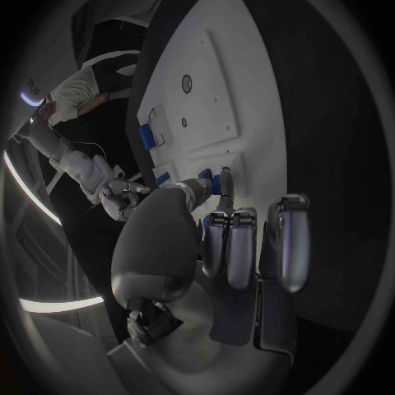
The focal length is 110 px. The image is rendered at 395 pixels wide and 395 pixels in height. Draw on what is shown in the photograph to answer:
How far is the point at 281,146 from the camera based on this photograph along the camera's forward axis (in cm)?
9.2

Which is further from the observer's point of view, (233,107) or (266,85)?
(233,107)

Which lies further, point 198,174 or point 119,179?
point 119,179

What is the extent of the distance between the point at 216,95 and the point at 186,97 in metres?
0.054

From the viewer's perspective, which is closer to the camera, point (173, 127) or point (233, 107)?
point (233, 107)

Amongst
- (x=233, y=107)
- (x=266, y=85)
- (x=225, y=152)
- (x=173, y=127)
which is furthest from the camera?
(x=173, y=127)

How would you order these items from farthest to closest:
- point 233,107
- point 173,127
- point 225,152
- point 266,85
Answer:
point 173,127, point 225,152, point 233,107, point 266,85

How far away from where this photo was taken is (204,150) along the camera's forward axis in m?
0.176

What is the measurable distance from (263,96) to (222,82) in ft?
0.147

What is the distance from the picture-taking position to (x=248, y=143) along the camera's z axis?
11.9 cm

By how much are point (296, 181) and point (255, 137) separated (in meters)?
0.061

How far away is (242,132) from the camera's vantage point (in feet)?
0.388

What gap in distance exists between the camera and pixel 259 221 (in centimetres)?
15.4

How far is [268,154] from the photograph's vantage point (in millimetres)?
107

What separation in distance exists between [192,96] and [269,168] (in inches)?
4.91

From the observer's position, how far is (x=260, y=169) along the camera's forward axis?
12.2 centimetres

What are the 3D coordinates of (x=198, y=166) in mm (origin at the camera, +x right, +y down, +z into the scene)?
(-1, -44, 190)

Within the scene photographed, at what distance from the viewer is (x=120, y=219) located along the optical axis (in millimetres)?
266

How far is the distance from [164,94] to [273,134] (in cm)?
20.5

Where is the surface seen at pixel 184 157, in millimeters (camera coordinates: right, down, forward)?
(-30, -67, 222)

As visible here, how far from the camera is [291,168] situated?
9.5cm

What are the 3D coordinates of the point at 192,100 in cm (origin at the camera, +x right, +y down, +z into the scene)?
(-0.9, -11.0, 13.5)

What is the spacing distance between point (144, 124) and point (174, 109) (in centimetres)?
15.0
